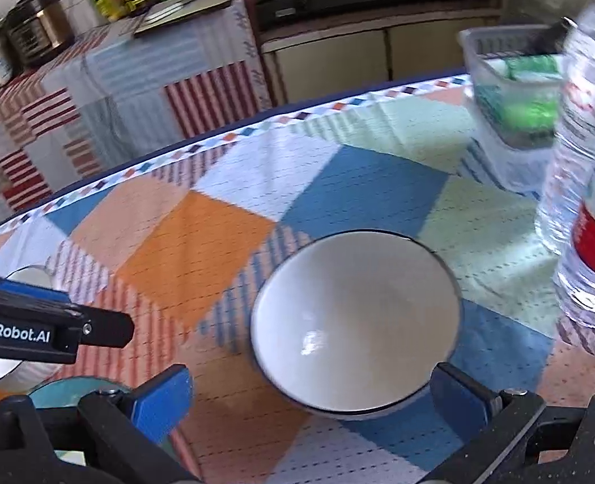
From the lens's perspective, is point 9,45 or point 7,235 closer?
point 7,235

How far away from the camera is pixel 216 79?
1152 millimetres

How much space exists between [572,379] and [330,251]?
18.5 cm

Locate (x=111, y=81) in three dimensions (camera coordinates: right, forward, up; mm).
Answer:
(-537, 1083, 470)

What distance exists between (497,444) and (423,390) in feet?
0.441

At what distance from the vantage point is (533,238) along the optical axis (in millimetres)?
306

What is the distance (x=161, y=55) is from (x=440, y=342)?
1.125 meters

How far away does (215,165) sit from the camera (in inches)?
18.43

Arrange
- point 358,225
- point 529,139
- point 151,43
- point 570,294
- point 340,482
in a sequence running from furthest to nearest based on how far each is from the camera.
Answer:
point 151,43 → point 358,225 → point 529,139 → point 570,294 → point 340,482

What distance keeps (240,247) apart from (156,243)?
9.5cm

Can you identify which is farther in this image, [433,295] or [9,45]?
[9,45]

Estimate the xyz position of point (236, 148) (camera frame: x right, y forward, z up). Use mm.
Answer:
(-71, 484, 110)

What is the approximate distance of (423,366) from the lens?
0.687ft

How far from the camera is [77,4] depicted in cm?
123.0

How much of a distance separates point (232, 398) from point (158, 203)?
0.253m

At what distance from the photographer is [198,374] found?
296mm

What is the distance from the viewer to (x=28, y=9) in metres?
1.045

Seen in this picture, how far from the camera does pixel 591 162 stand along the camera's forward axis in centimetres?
20.8

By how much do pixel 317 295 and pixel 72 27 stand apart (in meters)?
1.579

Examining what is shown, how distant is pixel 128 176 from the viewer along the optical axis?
508mm

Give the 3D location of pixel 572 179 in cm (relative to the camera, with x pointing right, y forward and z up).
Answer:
(18.0, 23.5, 4.5)

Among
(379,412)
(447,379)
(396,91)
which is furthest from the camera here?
(396,91)

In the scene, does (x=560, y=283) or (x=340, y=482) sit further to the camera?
(x=560, y=283)
